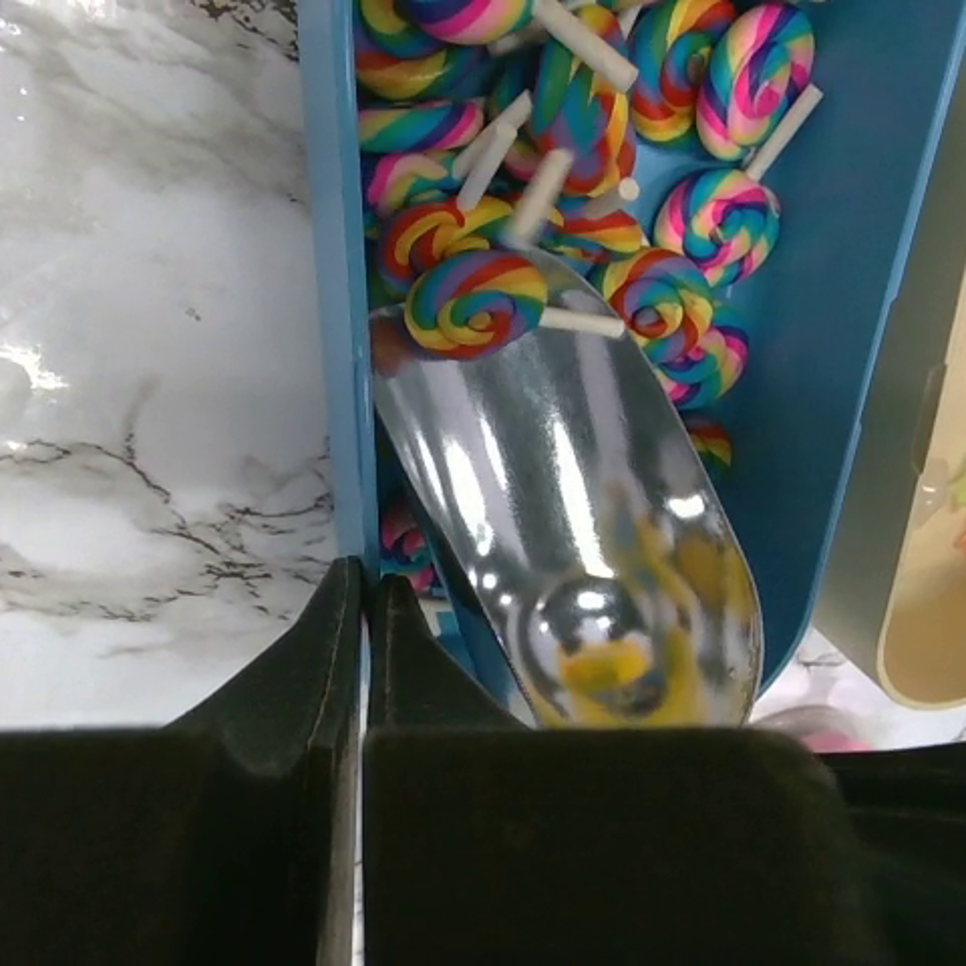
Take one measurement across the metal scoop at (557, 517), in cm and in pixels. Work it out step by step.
Physical span ~ 5.3 cm
Edges: (446, 566), (695, 457)
Apparent span = sqrt((695 - 446)**2 + (566 - 457)**2) = 272 px
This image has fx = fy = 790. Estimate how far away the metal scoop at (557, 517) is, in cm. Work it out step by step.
Distance = focal length * physical span / apparent span = 790 * 5.3 / 272 = 15.4 cm
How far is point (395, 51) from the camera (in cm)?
13.1
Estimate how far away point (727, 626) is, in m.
0.157
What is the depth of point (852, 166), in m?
0.147
